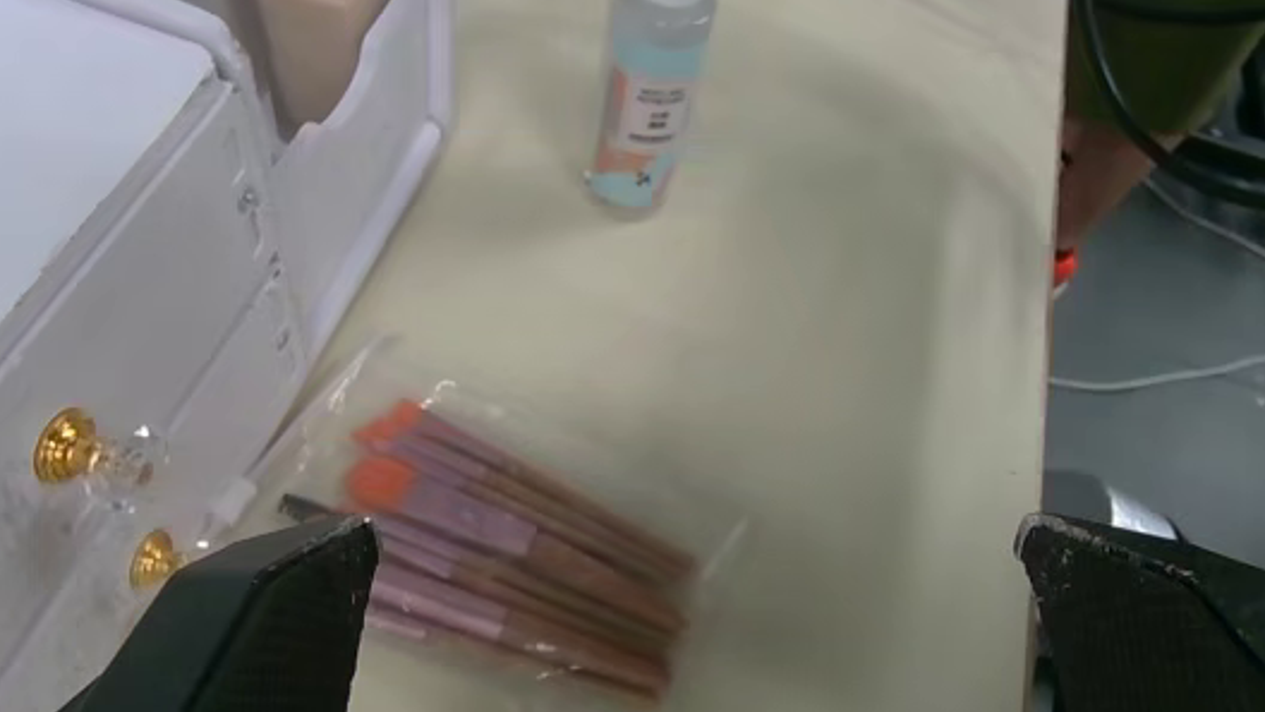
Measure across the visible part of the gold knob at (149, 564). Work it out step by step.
Real size ≈ 1.3 cm
Edges: (130, 583), (171, 543)
Size in the image = √((171 − 130)² + (583 − 543)²) = 57 px
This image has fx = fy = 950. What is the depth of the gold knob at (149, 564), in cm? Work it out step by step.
Depth = focal length × real size ÷ size in the image = 950 × 1.3 ÷ 57 = 21.7 cm
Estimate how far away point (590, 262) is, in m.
0.327
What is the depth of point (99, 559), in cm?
19.3
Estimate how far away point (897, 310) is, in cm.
33.6
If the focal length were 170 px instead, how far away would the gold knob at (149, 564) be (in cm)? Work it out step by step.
Depth = focal length × real size ÷ size in the image = 170 × 1.3 ÷ 57 = 3.9 cm
